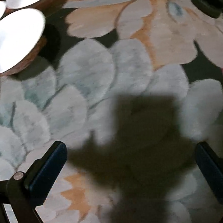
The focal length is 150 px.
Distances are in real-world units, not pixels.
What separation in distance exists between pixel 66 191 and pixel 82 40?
8.41 inches

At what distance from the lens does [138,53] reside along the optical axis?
215 mm

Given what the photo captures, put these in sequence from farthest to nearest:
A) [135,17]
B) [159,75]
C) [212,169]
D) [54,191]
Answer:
1. [135,17]
2. [159,75]
3. [54,191]
4. [212,169]

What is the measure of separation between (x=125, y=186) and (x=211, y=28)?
1.132 ft

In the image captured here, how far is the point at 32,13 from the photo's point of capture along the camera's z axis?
0.561ft

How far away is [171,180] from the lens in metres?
0.17

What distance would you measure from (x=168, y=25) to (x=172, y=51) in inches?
2.49

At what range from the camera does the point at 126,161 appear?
0.593ft

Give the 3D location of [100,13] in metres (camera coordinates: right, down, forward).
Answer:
(-0.025, -0.173, 0.232)

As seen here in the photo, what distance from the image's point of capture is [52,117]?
0.622ft

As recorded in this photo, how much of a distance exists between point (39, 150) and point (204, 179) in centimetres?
22.8

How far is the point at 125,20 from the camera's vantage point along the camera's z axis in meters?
0.23

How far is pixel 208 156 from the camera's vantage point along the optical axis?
8.0 centimetres

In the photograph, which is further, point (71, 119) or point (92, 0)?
point (92, 0)

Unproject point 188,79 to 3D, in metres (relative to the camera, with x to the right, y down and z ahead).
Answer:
(0.118, -0.049, 0.209)

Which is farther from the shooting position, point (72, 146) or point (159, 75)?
point (159, 75)

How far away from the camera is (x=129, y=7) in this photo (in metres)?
0.24

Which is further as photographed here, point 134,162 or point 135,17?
point 135,17

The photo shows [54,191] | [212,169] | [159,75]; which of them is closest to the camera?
[212,169]

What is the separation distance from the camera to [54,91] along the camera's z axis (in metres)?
0.20

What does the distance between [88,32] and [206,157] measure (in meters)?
0.23

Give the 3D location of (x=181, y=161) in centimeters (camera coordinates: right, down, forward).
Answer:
(9.1, 6.9, 18.2)

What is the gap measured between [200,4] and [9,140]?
0.45 metres
